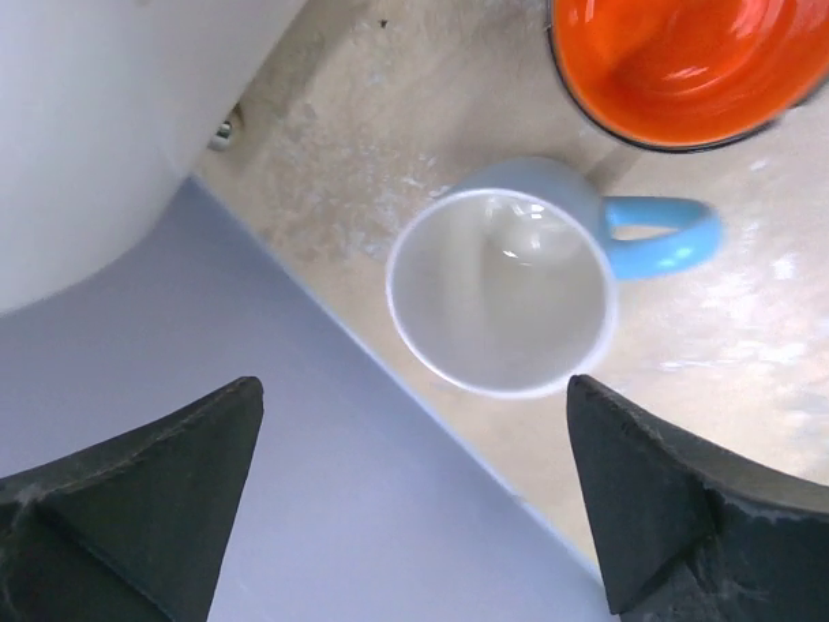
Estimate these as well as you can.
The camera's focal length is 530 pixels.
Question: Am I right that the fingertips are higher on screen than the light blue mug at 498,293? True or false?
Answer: false

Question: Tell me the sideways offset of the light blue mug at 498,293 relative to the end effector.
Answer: right by 37 mm

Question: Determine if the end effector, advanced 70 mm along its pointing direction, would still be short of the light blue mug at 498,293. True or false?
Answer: true

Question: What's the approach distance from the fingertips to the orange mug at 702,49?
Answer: 145 mm

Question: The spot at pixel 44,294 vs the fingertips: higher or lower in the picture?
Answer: higher

